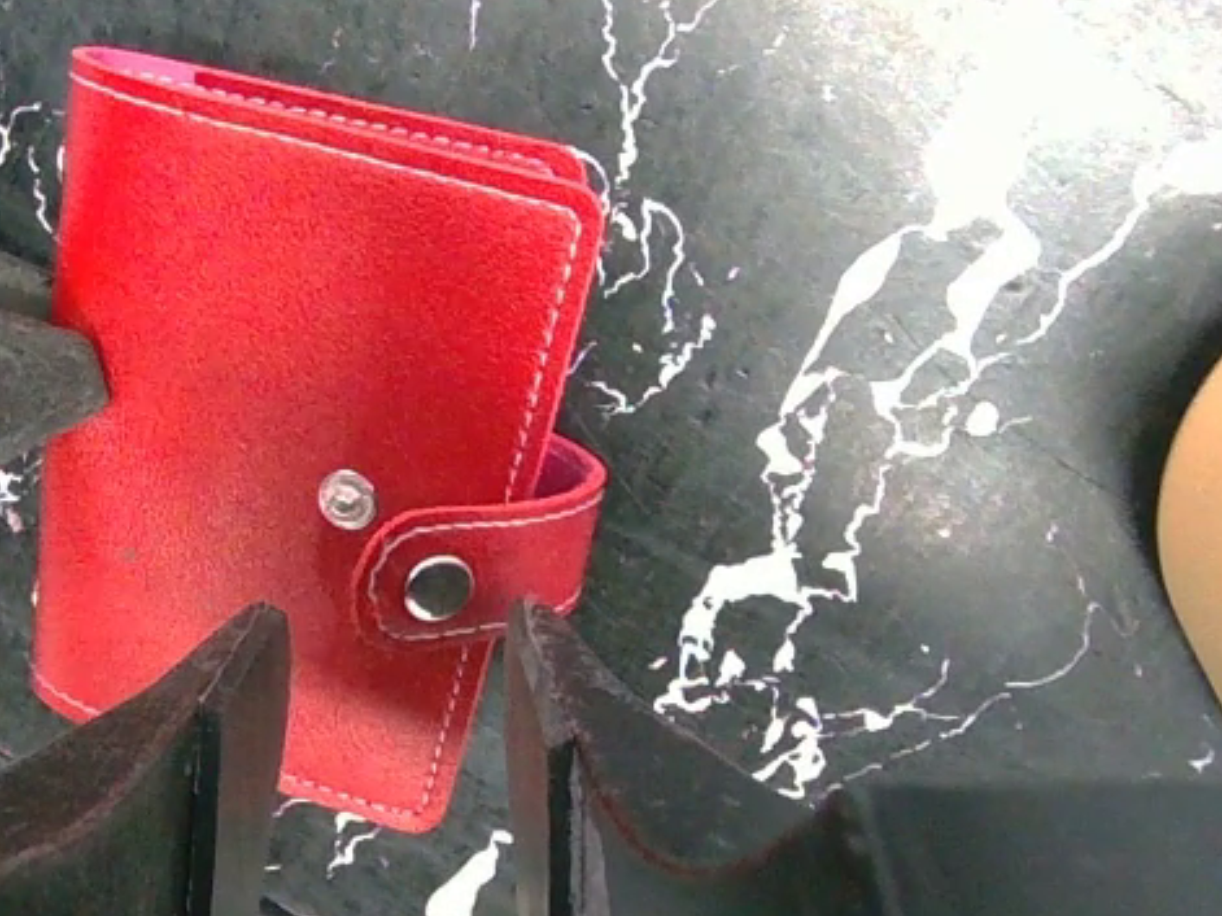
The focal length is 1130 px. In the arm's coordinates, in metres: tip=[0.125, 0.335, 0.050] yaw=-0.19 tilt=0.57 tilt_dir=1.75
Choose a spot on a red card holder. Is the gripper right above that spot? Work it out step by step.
Red card holder: at (328, 253)
Spot straight below the gripper: (407, 599)
Gap right in the picture ~ -0.011 m
Gap up in the picture ~ 0.047 m
Picture right, in the arm's axes = (cos(yaw), sin(yaw)) = (cos(-0.19), sin(-0.19)) = (0.982, -0.189)
Picture up, in the arm's axes = (-sin(yaw), cos(yaw)) = (0.189, 0.982)
Move = gap right * picture right + gap up * picture up = -0.011 * (0.982, -0.189) + 0.047 * (0.189, 0.982) = (-0.002, 0.048) m
Target = tip + move = (0.125, 0.335) + (-0.002, 0.048) = (0.123, 0.383) m
Length of the move = sqrt((-0.002)**2 + 0.048**2) = 0.048 m
Lined up (within 0.02 m)? 0.048 >= 0.02, so no
